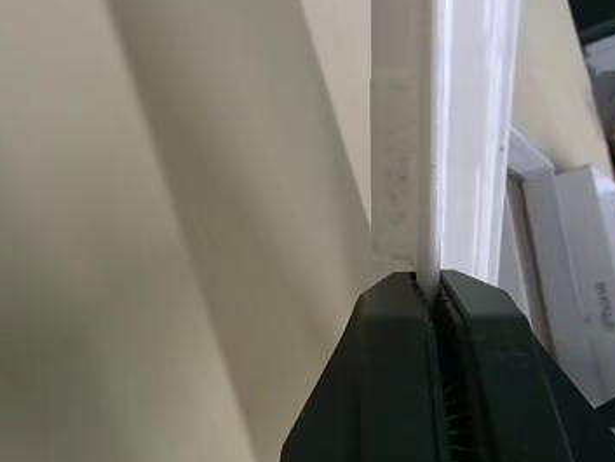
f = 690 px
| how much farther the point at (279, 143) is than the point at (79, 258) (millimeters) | 71 |
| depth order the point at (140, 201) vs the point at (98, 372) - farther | point at (140, 201) |
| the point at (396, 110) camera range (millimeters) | 95 |
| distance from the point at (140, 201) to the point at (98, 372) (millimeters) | 42 |
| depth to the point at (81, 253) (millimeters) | 143 |
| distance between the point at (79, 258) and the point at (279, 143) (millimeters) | 87 |
